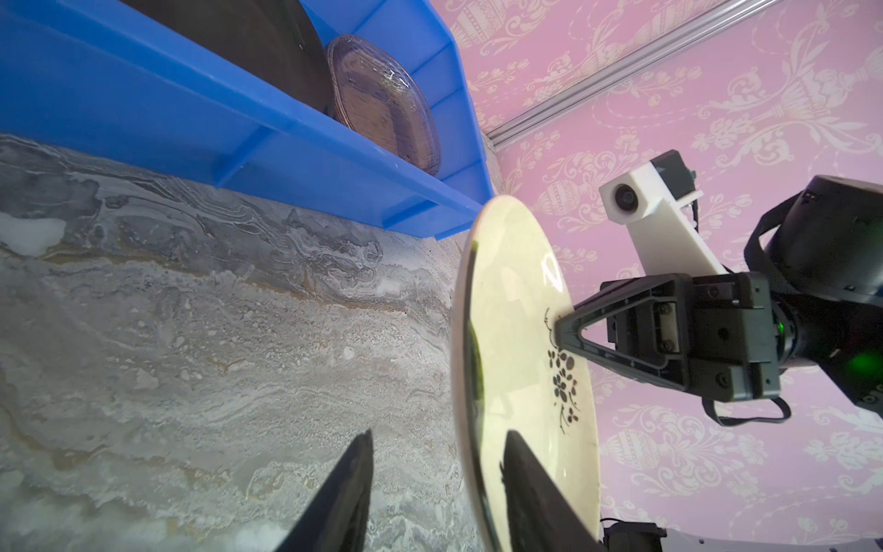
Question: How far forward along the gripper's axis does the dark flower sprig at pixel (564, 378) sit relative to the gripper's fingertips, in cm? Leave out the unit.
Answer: 8.9

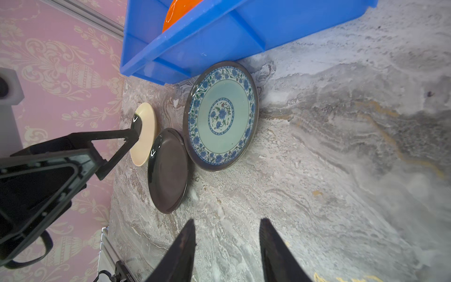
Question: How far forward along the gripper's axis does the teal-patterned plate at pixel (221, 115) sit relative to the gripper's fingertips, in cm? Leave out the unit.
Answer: 17.3

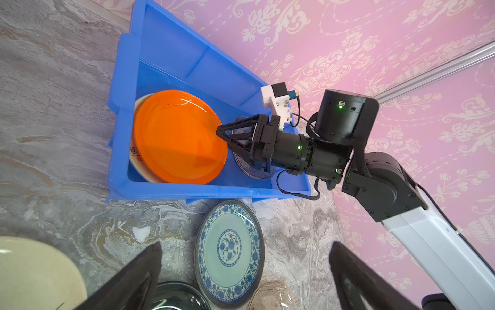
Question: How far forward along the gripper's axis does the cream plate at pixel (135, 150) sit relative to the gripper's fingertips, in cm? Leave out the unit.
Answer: 13.9

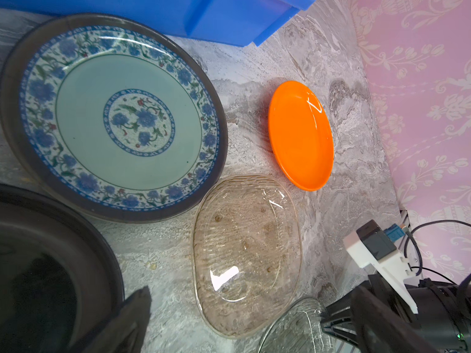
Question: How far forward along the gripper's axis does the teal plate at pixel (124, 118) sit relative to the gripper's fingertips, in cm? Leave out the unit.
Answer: 10.6

